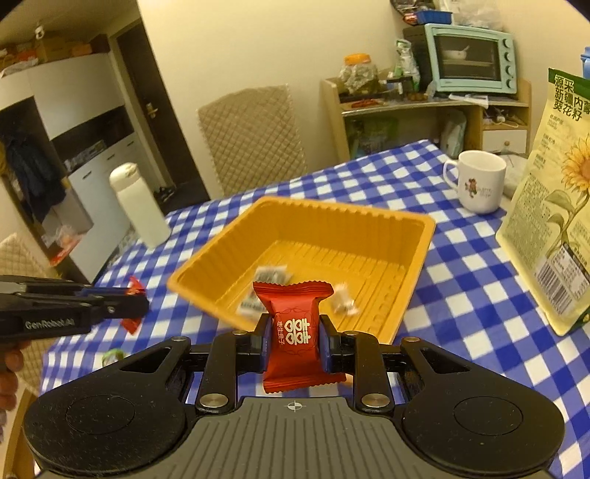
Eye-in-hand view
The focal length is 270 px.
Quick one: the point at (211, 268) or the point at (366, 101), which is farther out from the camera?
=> the point at (366, 101)
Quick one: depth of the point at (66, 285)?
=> about 17.8cm
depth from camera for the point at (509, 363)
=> about 19.8cm
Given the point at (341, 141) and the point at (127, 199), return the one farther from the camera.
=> the point at (341, 141)
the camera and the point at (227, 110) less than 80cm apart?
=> no
